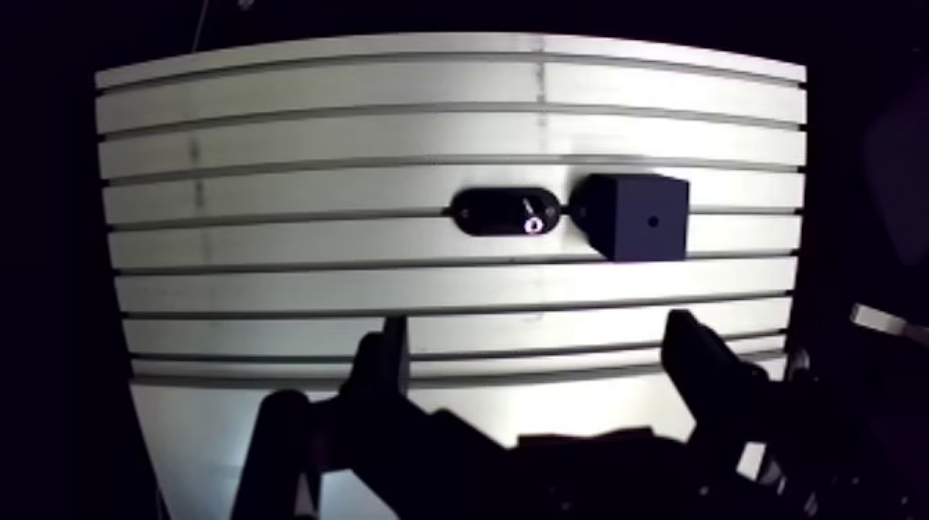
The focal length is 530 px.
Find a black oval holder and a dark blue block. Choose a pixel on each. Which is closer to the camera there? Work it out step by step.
Black oval holder: at (488, 213), depth ≈ 49.3 cm
Dark blue block: at (633, 217), depth ≈ 44.7 cm
Compare the depths: 44.7 < 49.3
Answer: dark blue block
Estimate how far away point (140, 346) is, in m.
0.530
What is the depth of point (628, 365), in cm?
55.9
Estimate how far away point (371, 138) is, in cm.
49.0
